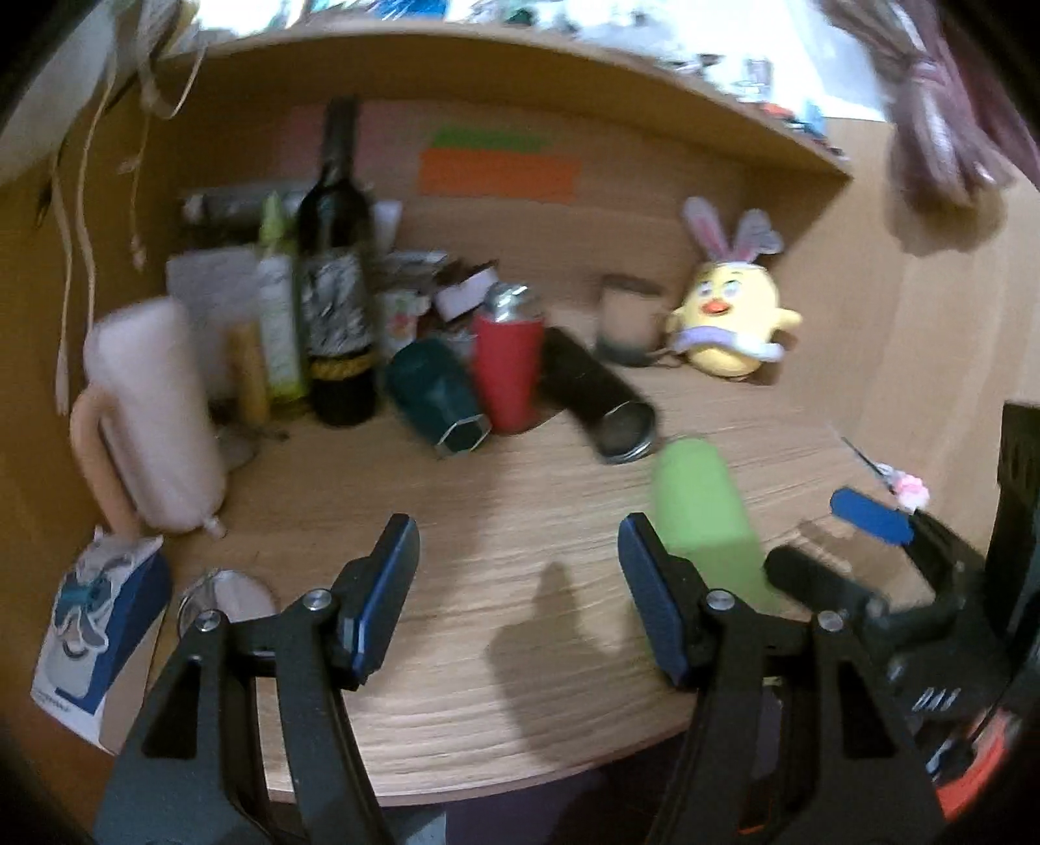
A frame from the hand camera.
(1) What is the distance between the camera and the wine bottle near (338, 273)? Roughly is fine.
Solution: about 28 cm
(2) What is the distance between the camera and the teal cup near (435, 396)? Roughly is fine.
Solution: about 31 cm
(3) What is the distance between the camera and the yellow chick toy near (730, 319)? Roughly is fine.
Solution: about 48 cm
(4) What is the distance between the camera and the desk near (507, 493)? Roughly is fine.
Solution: about 29 cm
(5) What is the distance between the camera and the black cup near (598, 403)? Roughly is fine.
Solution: about 32 cm
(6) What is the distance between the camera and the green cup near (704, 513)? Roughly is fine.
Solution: about 19 cm
